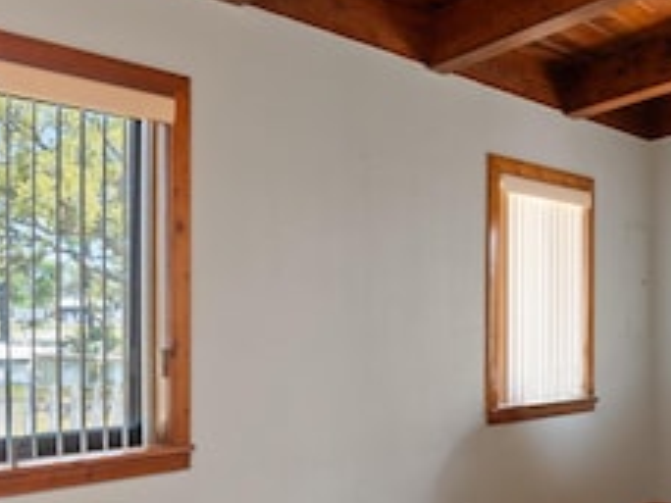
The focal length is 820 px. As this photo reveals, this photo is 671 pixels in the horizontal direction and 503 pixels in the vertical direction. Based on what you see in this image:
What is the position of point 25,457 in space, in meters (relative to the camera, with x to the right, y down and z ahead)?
(-0.91, 0.62, 2.41)

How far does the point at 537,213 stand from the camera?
4.20 metres

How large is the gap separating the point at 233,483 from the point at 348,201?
117 centimetres

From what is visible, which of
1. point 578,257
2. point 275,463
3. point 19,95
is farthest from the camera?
point 578,257

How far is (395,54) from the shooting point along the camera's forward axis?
3.49m

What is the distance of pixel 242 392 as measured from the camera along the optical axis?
284 centimetres

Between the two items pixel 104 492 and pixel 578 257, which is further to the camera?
pixel 578 257

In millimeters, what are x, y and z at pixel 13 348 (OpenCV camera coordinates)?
(-924, 294, 2397)

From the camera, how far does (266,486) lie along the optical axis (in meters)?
2.87

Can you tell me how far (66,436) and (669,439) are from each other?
144 inches

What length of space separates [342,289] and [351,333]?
0.18m

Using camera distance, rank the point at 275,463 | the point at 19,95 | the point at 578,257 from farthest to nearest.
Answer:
the point at 578,257 → the point at 275,463 → the point at 19,95

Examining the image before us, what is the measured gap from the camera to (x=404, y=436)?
3365 millimetres

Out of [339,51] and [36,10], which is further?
[339,51]

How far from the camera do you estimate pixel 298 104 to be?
312 centimetres

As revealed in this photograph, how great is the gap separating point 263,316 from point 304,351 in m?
0.23

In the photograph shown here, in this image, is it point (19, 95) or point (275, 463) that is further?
point (275, 463)

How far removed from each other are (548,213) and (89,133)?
8.21ft

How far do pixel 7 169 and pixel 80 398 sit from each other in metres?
0.71

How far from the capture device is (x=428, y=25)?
360 centimetres

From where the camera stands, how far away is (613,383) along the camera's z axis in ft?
14.9

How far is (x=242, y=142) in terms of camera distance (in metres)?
2.93

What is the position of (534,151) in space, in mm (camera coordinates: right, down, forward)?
(1006, -480, 4139)
